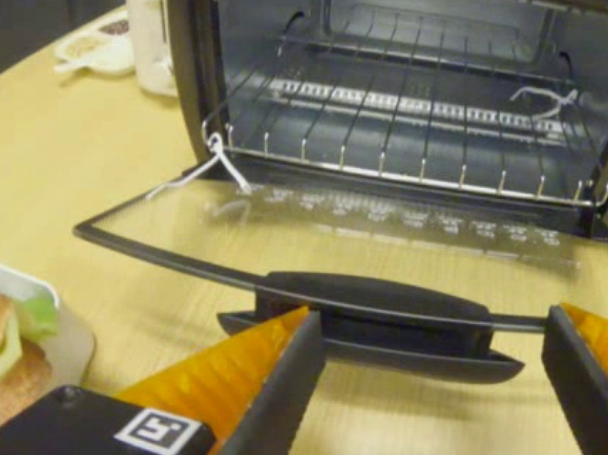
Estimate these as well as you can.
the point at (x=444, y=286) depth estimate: 25.4 cm
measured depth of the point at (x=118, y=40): 49.4 cm
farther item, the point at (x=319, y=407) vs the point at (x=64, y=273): the point at (x=64, y=273)
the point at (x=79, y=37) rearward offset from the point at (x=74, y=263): 23.5 cm
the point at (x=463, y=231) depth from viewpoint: 28.1 cm
